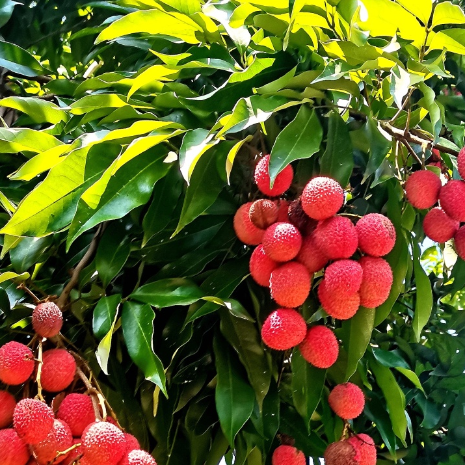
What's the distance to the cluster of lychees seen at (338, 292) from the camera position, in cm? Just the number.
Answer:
81.7
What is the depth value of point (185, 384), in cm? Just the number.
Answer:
99.7
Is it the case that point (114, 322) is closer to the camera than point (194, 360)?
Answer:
Yes.
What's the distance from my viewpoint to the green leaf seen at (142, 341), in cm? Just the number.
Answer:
81.7
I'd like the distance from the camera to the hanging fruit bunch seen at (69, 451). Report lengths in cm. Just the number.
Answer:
85.1
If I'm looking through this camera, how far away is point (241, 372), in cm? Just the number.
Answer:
93.3
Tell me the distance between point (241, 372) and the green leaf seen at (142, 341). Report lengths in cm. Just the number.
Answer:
13.4
